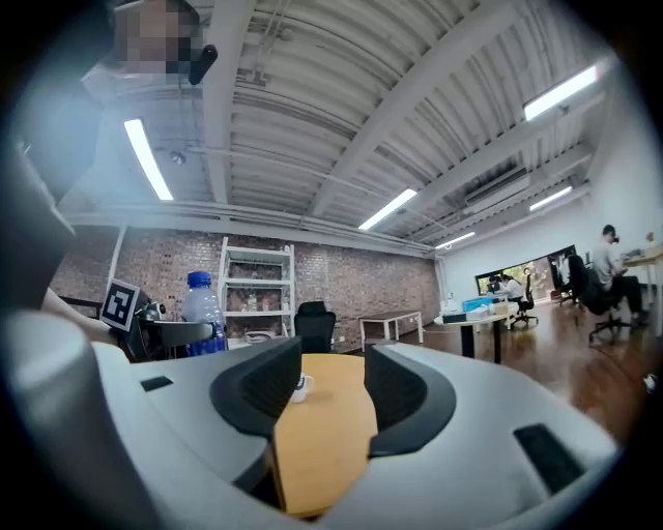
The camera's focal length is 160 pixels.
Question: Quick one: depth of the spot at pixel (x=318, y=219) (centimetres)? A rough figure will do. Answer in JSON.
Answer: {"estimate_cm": 273}

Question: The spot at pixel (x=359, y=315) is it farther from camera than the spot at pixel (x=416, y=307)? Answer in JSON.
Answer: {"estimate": false}

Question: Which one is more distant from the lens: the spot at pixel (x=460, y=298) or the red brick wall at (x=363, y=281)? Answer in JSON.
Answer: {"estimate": "spot at pixel (x=460, y=298)"}

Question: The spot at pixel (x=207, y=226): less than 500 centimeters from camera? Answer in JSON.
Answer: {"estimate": true}

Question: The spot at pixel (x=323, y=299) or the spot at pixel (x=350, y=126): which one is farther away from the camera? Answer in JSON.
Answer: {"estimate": "spot at pixel (x=323, y=299)"}

